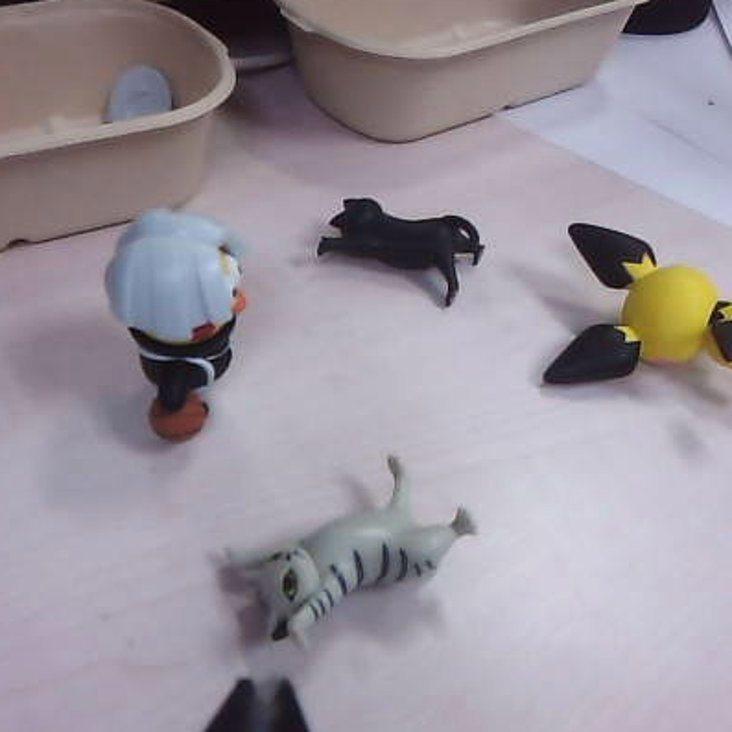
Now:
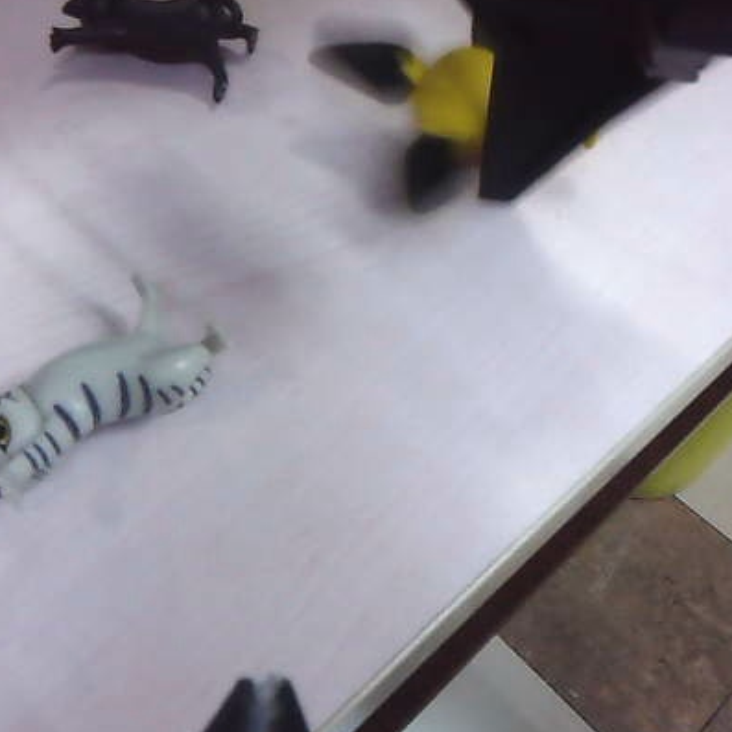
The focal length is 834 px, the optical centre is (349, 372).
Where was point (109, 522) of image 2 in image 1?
[361, 674]
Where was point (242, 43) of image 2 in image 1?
[471, 256]
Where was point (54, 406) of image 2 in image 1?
[330, 566]
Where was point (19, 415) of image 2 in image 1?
[304, 571]
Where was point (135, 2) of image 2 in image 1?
[389, 220]
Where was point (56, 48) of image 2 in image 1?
[320, 253]
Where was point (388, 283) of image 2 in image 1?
[600, 483]
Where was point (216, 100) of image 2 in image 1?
[447, 303]
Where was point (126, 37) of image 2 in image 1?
[376, 246]
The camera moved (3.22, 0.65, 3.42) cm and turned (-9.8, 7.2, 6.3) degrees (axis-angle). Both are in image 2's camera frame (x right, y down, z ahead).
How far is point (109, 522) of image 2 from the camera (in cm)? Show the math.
Same point in image 1: (361, 674)
Lens distortion: small
Corrected for the turn = (361, 674) rotated by (9.8, -7.2, -6.3) degrees = (282, 524)
Disparity in x = 282 - 109 = 173 px
Pixels from centre = 282 - 349 = -67 px
Depth = (focal length * move right - pixels from centre * move ahead) / disparity = (834 * 3.22 - (-67) * 3.42) / 173 = (2685.48 - (-229.14)) / 173 = 2914.62 / 173 = 16.8 cm
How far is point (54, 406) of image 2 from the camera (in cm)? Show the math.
Same point in image 1: (330, 566)
Lens distortion: small
Corrected for the turn = (330, 566) rotated by (9.8, -7.2, -6.3) degrees = (239, 428)
Disparity in x = 239 - 54 = 185 px
Pixels from centre = 239 - 349 = -110 px
Depth = (focal length * move right - pixels from centre * move ahead) / disparity = (834 * 3.22 - (-110) * 3.42) / 185 = (2685.48 - (-376.2)) / 185 = 3061.68 / 185 = 16.5 cm
